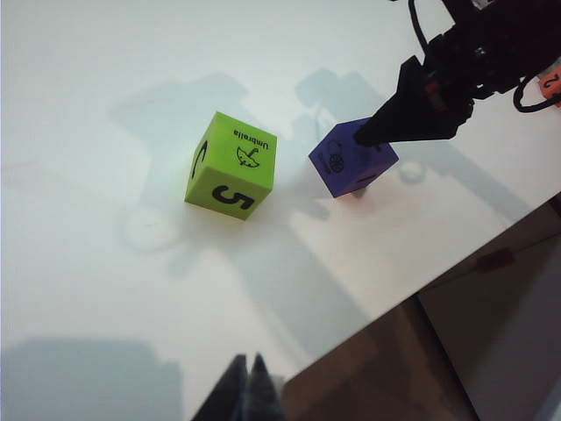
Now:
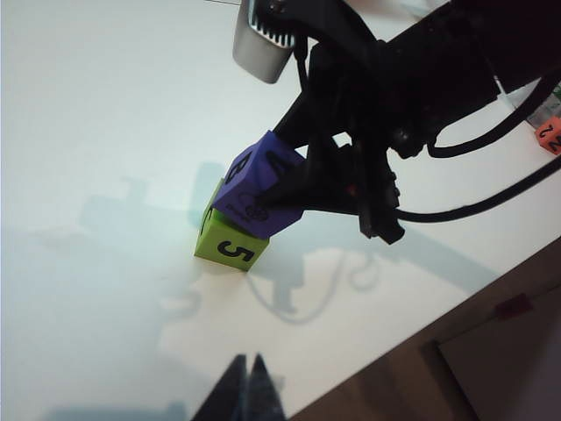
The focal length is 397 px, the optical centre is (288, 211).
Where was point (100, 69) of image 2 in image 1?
out of view
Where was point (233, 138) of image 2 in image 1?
[227, 67]
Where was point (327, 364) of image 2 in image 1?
[331, 321]
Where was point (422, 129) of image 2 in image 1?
moved
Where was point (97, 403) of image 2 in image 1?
[75, 367]
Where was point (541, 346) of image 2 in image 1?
[520, 298]
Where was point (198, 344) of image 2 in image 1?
[191, 300]
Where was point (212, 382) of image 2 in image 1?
[207, 342]
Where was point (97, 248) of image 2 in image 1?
[70, 188]
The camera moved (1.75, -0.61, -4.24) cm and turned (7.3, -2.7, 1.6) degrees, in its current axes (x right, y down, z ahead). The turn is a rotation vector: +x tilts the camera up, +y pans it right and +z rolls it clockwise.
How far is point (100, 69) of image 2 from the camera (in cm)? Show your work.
Same point in image 1: out of view, so can't triangulate
Depth ≈ 42.3 cm
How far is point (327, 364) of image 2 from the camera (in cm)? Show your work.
Same point in image 1: (331, 321)
Lens distortion: small
Without the rotation = (331, 321) rotated by (-7.3, 2.7, -1.6) degrees = (356, 377)
Shift in x = 356 − 327 = 29 px
Pixels from centre = 356 − 288 = 68 px
Depth = (focal length × move right − pixels from centre × move ahead) ÷ shift = (397 × 1.75 − 68 × (-4.24)) ÷ 29 = (694.75 − (-288.32)) ÷ 29 = 983.07 ÷ 29 = 33.9 cm
